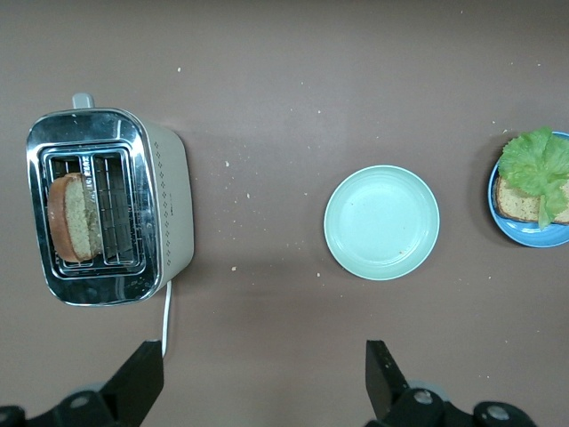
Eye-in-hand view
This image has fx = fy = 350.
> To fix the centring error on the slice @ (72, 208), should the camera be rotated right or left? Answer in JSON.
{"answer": "left"}
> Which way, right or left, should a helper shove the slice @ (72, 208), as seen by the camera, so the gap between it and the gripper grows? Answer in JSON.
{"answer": "left"}
